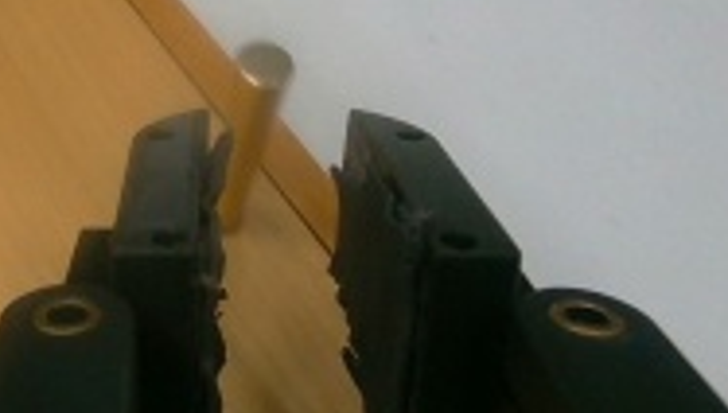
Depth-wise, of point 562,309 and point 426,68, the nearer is point 562,309.
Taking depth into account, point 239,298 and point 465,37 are 9.4 cm apart.
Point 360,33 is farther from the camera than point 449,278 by 12.5 cm.
